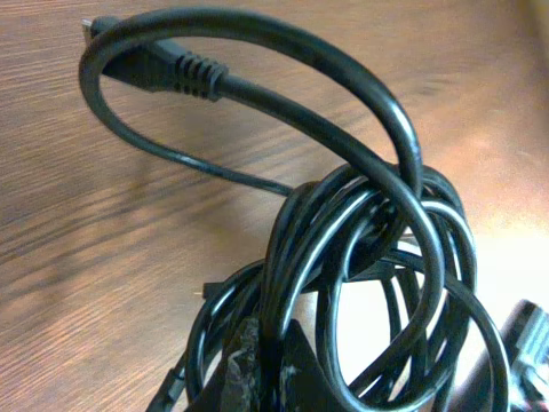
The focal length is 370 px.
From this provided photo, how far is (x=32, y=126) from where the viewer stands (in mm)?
197

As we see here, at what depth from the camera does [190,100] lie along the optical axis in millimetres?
251

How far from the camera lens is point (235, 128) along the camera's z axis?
0.883 feet

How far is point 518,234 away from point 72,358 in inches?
22.02

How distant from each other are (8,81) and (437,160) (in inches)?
15.48

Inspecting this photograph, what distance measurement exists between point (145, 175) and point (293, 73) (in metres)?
0.153

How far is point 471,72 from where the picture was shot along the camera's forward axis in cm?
48.7

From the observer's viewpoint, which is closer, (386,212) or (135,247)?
(386,212)

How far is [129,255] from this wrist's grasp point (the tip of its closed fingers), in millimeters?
150

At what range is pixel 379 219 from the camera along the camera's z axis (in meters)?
0.097

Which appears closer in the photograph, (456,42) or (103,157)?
(103,157)

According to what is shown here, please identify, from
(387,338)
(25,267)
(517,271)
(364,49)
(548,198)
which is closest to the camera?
(25,267)

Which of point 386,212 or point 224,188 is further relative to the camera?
point 224,188

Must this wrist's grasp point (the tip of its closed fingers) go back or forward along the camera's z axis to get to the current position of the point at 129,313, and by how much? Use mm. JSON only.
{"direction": "forward", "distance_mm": 120}

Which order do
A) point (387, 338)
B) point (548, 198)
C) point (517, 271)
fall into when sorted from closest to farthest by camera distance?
point (387, 338), point (517, 271), point (548, 198)

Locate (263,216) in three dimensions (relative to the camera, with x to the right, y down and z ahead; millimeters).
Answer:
(-8, 8, 274)

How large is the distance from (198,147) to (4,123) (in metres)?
0.107

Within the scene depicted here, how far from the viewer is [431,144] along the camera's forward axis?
413mm

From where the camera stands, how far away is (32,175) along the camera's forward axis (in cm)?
19.5

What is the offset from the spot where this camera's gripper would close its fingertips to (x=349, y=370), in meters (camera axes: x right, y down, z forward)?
(0.063, 0.103, 0.213)

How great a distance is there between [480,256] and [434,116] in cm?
18.3

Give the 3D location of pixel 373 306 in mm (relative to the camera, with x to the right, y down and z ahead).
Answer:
(89, 90, 332)

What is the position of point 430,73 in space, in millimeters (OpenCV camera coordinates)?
(182, -154, 429)

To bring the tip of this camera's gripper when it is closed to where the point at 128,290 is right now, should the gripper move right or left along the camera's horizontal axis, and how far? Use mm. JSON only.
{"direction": "left", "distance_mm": 85}

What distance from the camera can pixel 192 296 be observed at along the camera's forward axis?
238 mm

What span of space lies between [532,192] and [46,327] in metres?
0.640

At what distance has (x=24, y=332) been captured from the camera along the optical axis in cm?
18.5
